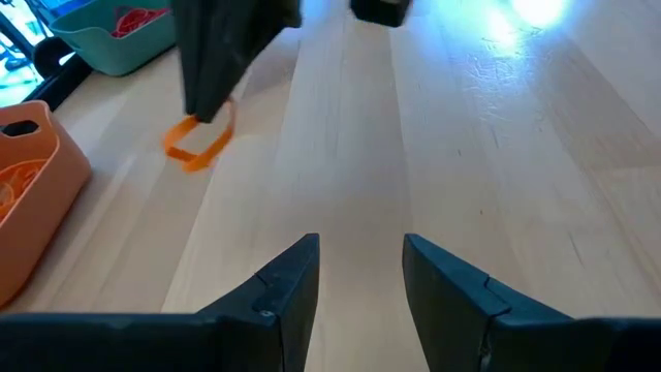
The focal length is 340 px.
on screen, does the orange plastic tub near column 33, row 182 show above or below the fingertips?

above

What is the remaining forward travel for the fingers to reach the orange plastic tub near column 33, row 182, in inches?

4.2 inches

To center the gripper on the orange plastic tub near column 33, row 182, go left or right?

left

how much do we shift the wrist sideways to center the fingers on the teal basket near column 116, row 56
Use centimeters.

25.8 centimeters to the left

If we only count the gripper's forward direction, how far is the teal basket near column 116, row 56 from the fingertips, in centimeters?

30.6 centimeters

